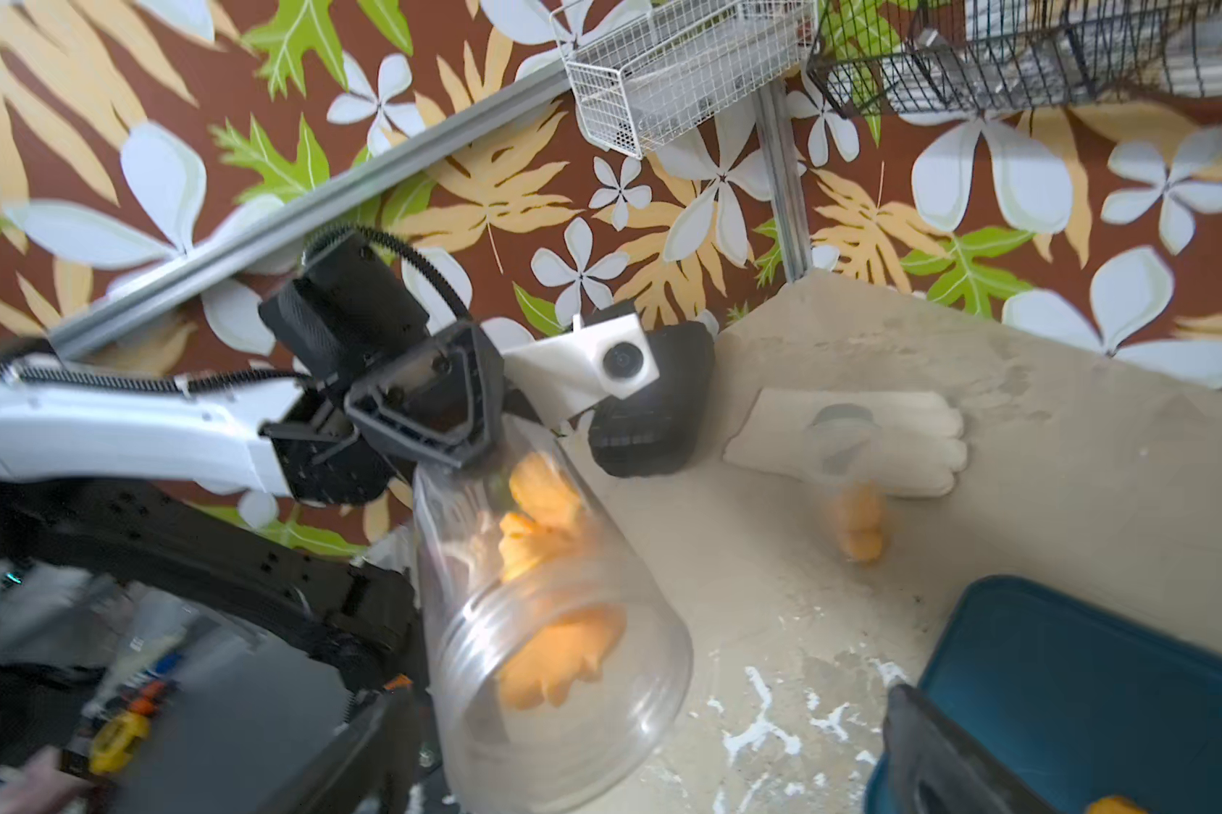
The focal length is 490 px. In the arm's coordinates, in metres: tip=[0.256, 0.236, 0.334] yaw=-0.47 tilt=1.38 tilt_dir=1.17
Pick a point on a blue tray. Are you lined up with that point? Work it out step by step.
Blue tray: pixel (1121, 677)
Where the gripper would land if lowered vertically: below the picture
Gap right in the picture ≈ 0.216 m
Gap up in the picture ≈ 0.119 m
Picture right, in the arm's axes = (cos(yaw), sin(yaw)) = (cos(-0.47), sin(-0.47)) = (0.892, -0.453)
Picture up, in the arm's axes = (-sin(yaw), cos(yaw)) = (0.453, 0.892)
Move = gap right · picture right + gap up · picture up = 0.216 · (0.892, -0.453) + 0.119 · (0.453, 0.892) = (0.247, 0.008) m
Goal = tip + move = (0.256, 0.236) + (0.247, 0.008) = (0.503, 0.244) m
Length of the move = √(0.247² + 0.008²) = 0.247 m
Lined up (within 0.02 m)? 0.247 ≥ 0.02, so no
